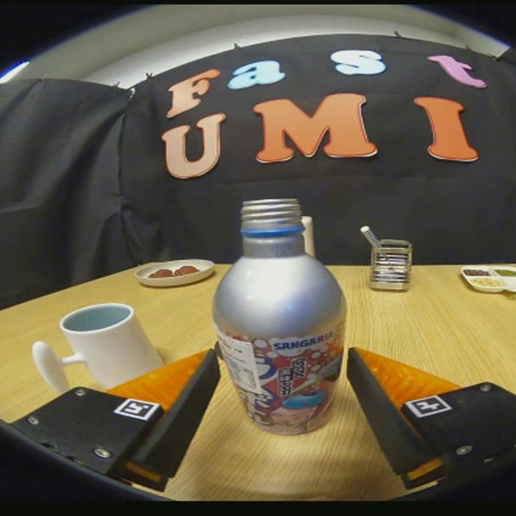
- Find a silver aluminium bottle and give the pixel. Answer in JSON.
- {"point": [280, 326]}
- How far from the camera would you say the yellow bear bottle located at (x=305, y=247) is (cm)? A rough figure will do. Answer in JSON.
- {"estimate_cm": null}
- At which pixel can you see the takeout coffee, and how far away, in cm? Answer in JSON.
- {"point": null, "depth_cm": null}
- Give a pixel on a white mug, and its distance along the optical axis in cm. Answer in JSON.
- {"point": [105, 350], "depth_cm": 18}
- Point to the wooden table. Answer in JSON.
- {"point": [479, 334]}
